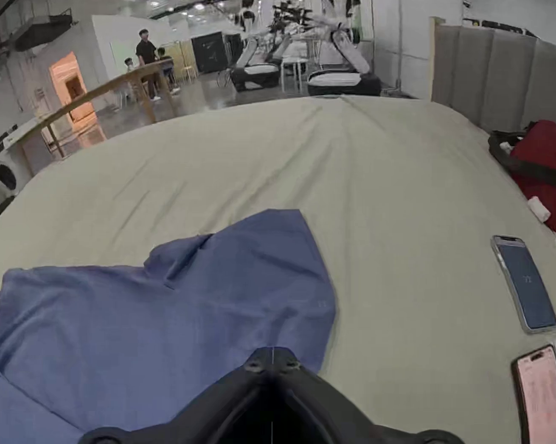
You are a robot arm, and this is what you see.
Which object lies further away from the lens, the spot at pixel <186, 215> or the spot at pixel <272, 120>? Tell me briefly.
It's the spot at pixel <272, 120>.

Estimate the distance between the camera and the spot at pixel <97, 79>. (Unit: centimeters) Tell me briefly.
Looks like 453.9 centimetres.

How far back is the spot at pixel <166, 308> relative to the spot at pixel <147, 345>, as seen by the camera? (Unit: centimeters) Tell me briefly.
It's 3.5 centimetres farther away.

Depth to the spot at pixel <139, 399>, please. (Unit: centimeters) Tell me briefly.
Approximately 15.2 centimetres.

Depth reading at the spot at pixel <379, 220>? (Unit: centimeters) Tell me briefly.
That's 29.7 centimetres.

